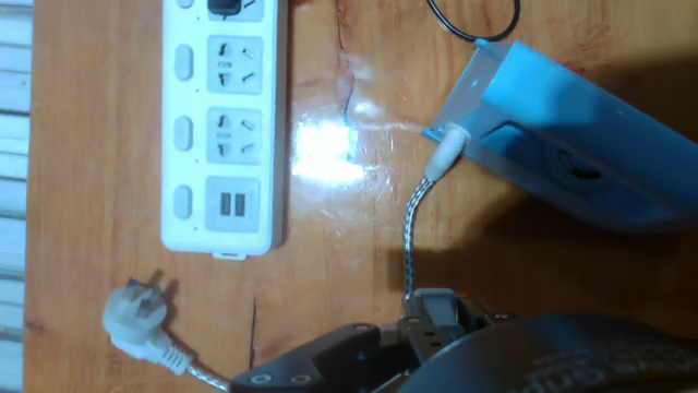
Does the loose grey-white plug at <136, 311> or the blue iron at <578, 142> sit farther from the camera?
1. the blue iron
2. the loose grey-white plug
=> 2
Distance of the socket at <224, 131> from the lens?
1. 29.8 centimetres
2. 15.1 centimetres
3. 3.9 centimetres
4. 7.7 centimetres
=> 1
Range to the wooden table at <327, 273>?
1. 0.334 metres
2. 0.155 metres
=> 1
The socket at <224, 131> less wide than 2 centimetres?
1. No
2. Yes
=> 1
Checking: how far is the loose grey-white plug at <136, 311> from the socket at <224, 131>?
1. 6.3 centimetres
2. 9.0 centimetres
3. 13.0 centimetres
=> 3
